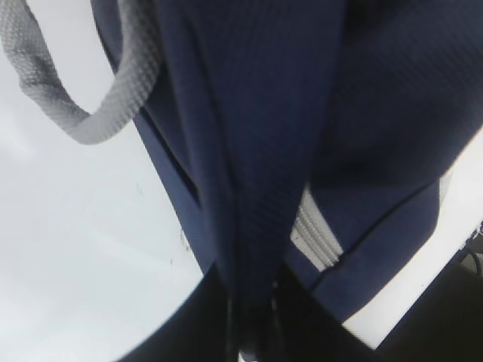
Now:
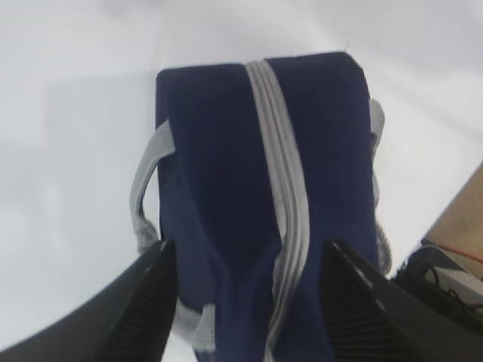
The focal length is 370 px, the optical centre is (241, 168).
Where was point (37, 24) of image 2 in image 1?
out of view
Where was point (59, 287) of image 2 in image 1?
[16, 220]
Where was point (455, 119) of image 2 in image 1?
out of view
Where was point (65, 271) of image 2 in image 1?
[23, 201]
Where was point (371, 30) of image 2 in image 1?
out of view
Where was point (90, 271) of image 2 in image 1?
[55, 201]
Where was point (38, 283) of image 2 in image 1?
out of view
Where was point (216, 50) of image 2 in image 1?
out of view
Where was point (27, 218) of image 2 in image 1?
out of view
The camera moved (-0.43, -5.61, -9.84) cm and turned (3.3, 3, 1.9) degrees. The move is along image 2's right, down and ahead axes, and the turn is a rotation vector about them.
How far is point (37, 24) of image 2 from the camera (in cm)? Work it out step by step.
Match in image 1: out of view, so can't triangulate
Depth ~ 43.2 cm
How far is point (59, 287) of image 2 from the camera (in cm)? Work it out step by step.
Match in image 1: (16, 220)
Lens distortion: small
With the camera's turn undone = (16, 220) rotated by (-3.3, -3, -1.9) degrees = (-12, 252)
Shift in x = -12 - 59 = -71 px
Pixels from centre = -12 - 241 = -253 px
Depth = (focal length * move right - pixels from centre * move ahead) / shift = (370 * (-0.43) - (-253) * (-9.84)) / (-71) = (-159.1 - 2489.52) / (-71) = -2648.62 / (-71) = 37.3 cm
